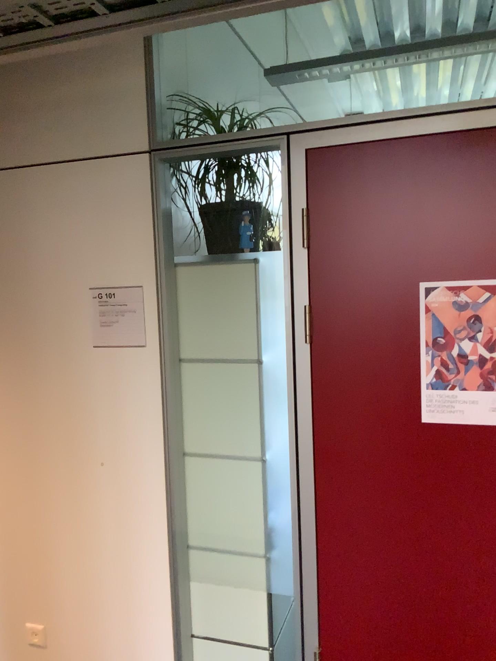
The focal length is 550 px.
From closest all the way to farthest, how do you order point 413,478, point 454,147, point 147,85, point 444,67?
point 454,147 → point 413,478 → point 147,85 → point 444,67

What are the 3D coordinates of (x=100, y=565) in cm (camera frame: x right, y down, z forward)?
(-55, 90, 205)

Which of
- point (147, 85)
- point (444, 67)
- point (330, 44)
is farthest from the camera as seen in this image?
point (330, 44)

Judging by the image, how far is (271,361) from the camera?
72.3 inches

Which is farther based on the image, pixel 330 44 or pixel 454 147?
pixel 330 44

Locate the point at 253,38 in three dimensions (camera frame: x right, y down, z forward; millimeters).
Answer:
(36, -1627, 3135)

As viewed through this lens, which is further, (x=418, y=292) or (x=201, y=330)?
(x=201, y=330)

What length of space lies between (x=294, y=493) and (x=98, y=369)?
0.82 m

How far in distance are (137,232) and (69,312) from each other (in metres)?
0.40

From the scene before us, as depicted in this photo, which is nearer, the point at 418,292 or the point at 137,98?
the point at 418,292

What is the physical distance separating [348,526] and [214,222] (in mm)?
1170

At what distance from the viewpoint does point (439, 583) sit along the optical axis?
1.67 metres

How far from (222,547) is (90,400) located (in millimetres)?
725

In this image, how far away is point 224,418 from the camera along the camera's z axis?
1969mm

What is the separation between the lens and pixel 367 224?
165 cm

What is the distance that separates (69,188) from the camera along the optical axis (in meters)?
1.97

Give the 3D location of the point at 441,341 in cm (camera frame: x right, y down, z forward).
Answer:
(57, 5, 161)

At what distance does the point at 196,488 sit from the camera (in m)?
2.02

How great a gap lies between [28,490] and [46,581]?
359 mm

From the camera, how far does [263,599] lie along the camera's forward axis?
6.43 feet

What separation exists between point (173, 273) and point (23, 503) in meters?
1.08

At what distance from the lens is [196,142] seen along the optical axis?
1.88 meters

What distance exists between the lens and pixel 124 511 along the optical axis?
1.99 metres
